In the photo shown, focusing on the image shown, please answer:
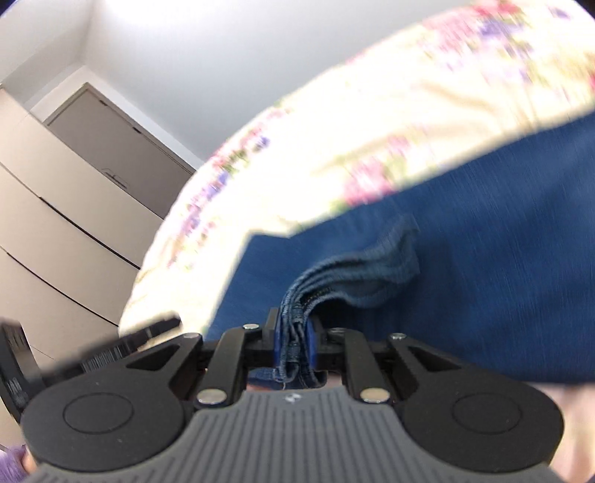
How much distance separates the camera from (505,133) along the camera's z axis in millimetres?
230

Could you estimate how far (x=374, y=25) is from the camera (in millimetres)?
1320

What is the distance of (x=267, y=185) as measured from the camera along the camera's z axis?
1.820ft

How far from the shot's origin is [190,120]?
8.206 ft

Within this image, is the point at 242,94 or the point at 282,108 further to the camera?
the point at 242,94

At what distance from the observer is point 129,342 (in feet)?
0.821

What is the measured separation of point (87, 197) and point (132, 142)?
1.172 m

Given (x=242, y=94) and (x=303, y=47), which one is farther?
(x=242, y=94)

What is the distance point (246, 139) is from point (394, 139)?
0.650 metres

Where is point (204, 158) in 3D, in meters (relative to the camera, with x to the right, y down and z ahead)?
(-1.015, -1.044, 2.958)

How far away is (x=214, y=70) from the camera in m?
1.930

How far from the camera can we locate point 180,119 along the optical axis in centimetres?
252.0

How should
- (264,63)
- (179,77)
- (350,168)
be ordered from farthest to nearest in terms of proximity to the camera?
(179,77) > (264,63) > (350,168)

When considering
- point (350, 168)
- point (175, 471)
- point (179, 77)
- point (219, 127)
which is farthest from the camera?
point (219, 127)

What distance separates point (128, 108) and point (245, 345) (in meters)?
3.257

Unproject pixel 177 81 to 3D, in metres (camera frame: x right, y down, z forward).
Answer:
(-1.077, -1.564, 2.092)

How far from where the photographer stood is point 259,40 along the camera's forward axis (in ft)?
5.353

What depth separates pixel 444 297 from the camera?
0.201 meters

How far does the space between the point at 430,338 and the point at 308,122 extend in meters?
0.567

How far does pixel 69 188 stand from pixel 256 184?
1661 millimetres

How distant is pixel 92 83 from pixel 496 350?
350.8 cm

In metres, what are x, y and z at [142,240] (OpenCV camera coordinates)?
(-1.066, -0.062, 1.776)

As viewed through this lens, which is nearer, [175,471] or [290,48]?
[175,471]
